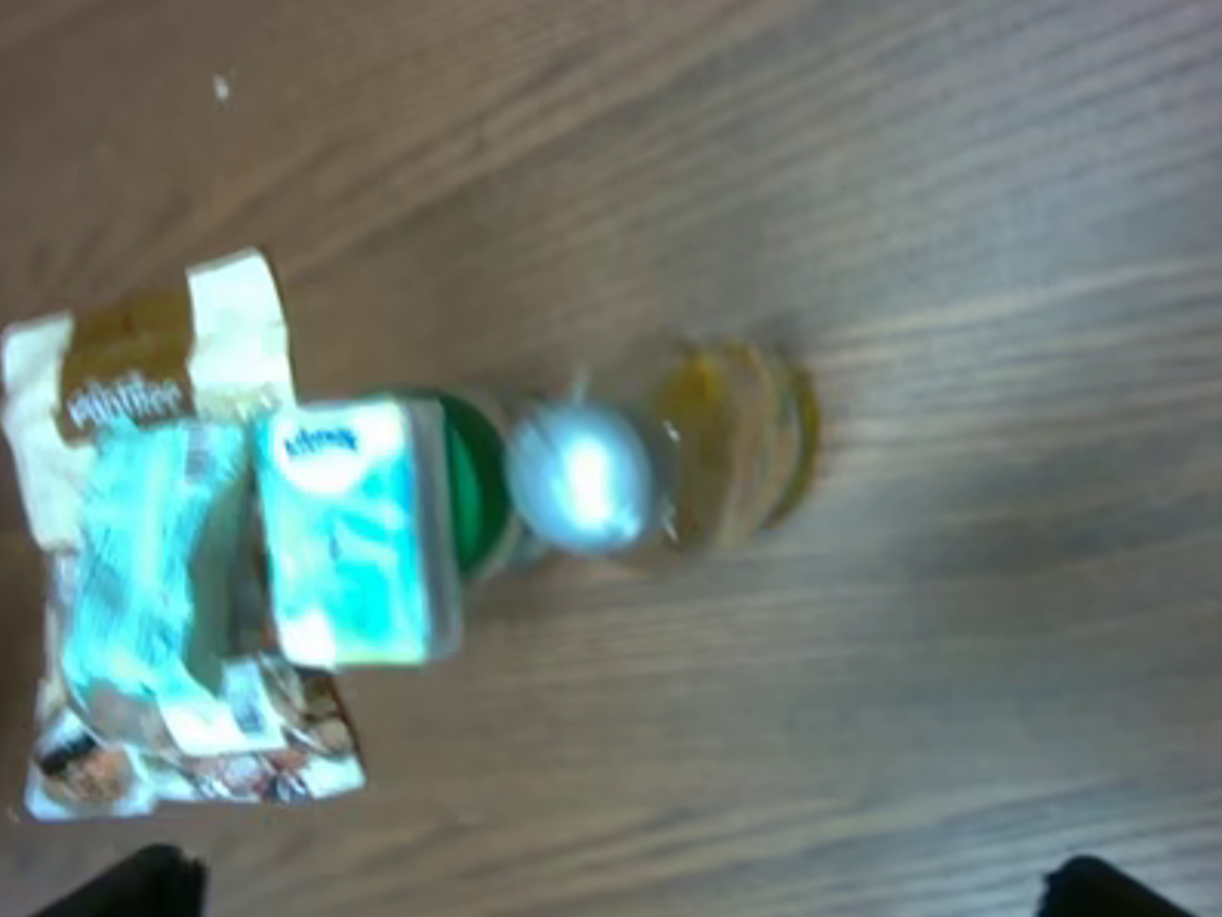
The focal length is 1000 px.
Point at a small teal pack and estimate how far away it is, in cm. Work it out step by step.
Pixel: (352, 453)
Opposite edges: (345, 404), (371, 661)
Size in pixels = √((371 − 345)² + (661 − 404)²) = 258 px
True size ≈ 7.4 cm
Depth = focal length × true size ÷ size in pixels = 1000 × 7.4 ÷ 258 = 28.7 cm
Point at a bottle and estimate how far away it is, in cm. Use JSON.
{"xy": [660, 466], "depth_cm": 20.8}
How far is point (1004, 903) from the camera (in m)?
0.347
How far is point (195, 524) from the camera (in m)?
0.384
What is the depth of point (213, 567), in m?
0.390
